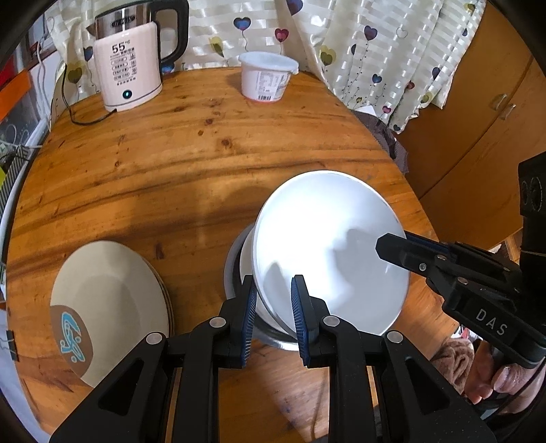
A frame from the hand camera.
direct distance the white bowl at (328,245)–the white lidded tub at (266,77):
333 millimeters
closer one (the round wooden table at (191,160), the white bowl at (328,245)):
the white bowl
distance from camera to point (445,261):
89 millimeters
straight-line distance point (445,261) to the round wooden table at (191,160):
300 millimeters
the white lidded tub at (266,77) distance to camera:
311 millimeters
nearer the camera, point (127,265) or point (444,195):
point (127,265)
